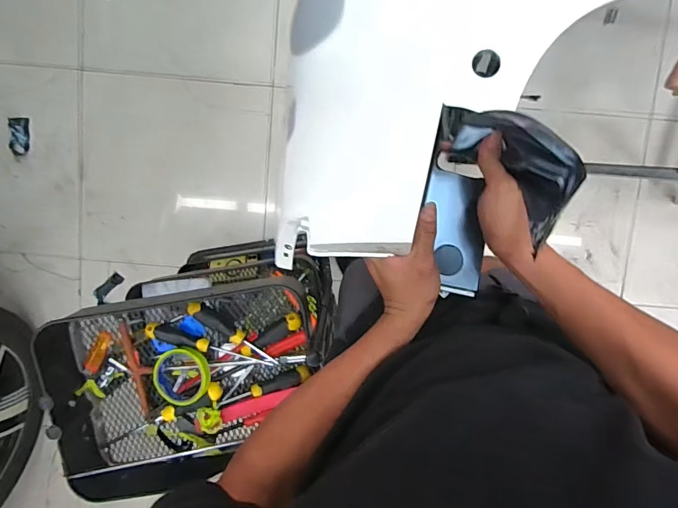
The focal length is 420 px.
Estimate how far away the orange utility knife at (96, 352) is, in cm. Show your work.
Edges: (109, 332), (87, 374)
Actual size parallel to the image plane ≈ 8.0 cm
Size in the image = √((109 − 87)² + (374 − 332)²) = 47 px
Depth = focal length × actual size ÷ size in the image = 420 × 8.0 ÷ 47 = 71.5 cm
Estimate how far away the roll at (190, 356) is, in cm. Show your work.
Edges: (151, 377), (211, 377)
Actual size parallel to the image plane ≈ 9.9 cm
Size in the image = 211 − 151 = 60 px
Depth = focal length × actual size ÷ size in the image = 420 × 9.9 ÷ 60 = 69.3 cm
